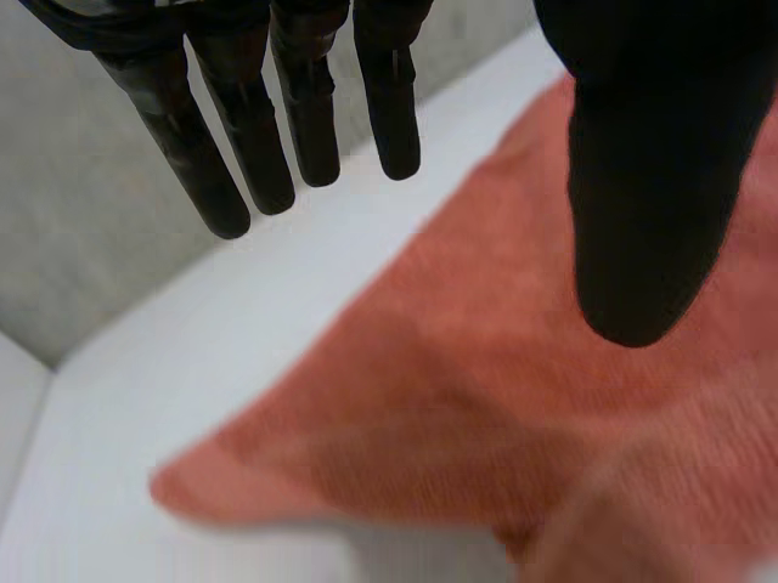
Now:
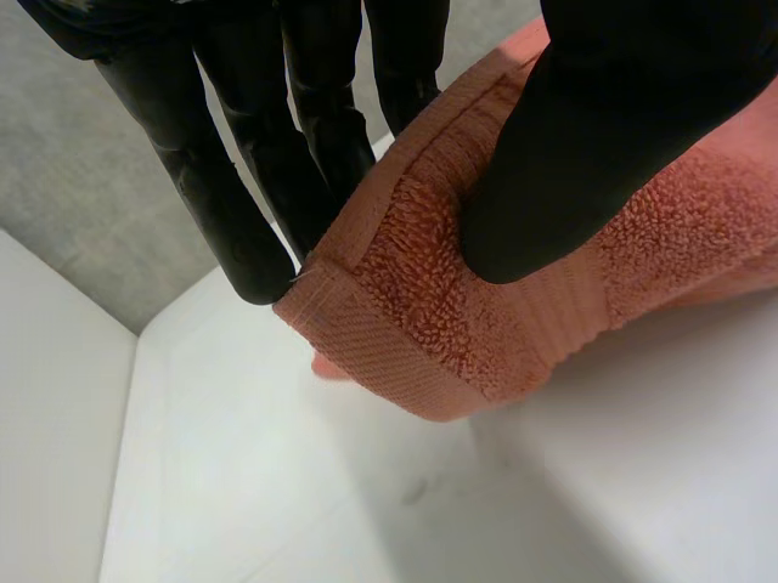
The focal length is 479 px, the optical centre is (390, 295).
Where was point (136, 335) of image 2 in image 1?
[51, 370]
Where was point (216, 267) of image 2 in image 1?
[151, 299]
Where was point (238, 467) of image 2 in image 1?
[132, 548]
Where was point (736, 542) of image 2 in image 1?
out of view
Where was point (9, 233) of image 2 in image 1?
out of view
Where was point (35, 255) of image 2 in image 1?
out of view
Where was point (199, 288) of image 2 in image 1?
[130, 321]
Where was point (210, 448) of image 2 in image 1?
[105, 521]
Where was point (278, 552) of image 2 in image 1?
out of view
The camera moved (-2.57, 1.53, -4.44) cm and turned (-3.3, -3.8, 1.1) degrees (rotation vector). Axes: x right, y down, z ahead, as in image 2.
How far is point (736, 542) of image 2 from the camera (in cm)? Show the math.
Match in image 1: out of view, so can't triangulate
Estimated depth: about 18.0 cm
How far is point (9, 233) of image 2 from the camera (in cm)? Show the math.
Match in image 1: out of view, so can't triangulate
Estimated depth: about 63.0 cm
